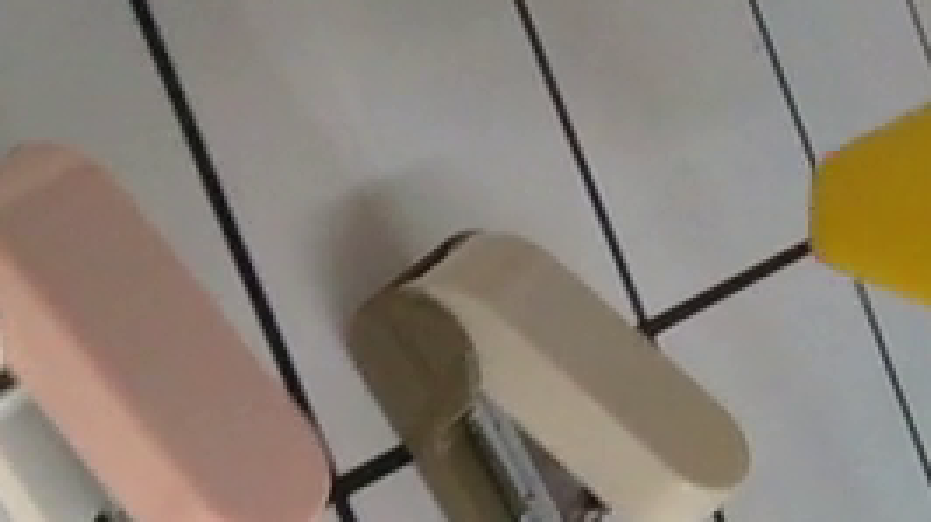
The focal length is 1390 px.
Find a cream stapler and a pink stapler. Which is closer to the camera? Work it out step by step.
Cream stapler: pixel (540, 411), depth ≈ 23.9 cm
Pink stapler: pixel (148, 460), depth ≈ 17.3 cm
Depths: 17.3 < 23.9
Answer: pink stapler
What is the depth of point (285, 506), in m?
0.179
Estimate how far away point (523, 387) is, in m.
0.238
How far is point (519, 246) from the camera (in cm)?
24.5
